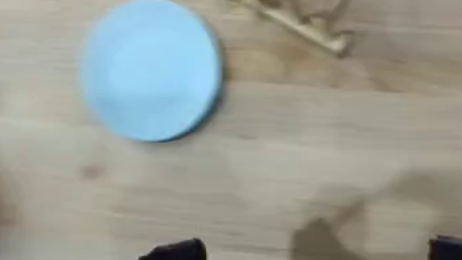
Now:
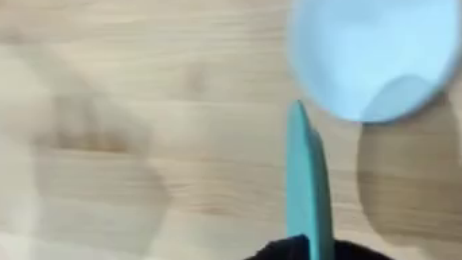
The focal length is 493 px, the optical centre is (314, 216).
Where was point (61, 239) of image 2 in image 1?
out of view
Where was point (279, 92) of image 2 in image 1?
[72, 115]
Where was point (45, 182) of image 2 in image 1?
out of view
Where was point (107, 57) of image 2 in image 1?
out of view
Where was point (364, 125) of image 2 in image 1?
[143, 147]
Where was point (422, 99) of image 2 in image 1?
[188, 125]
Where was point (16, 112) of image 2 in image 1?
out of view
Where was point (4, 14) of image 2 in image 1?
out of view
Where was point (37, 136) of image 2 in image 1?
out of view
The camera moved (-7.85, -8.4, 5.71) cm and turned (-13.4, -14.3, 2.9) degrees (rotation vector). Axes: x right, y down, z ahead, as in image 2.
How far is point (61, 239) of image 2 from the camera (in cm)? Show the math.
Same point in image 1: out of view, so can't triangulate
Depth ≈ 47.7 cm
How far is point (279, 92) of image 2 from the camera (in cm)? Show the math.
Same point in image 1: (72, 115)
Lens distortion: small
With the camera's turn undone = (72, 115) rotated by (13.4, 14.3, -2.9) degrees = (192, 11)
Shift in x = 192 − 279 = -87 px
Pixels from centre = 192 − 314 = -122 px
Depth = (focal length × move right − pixels from centre × move ahead) ÷ shift = (493 × (-7.85) − (-122) × 5.71) ÷ (-87) = (-3870.05 − (-696.62)) ÷ (-87) = -3173.43 ÷ (-87) = 36.5 cm
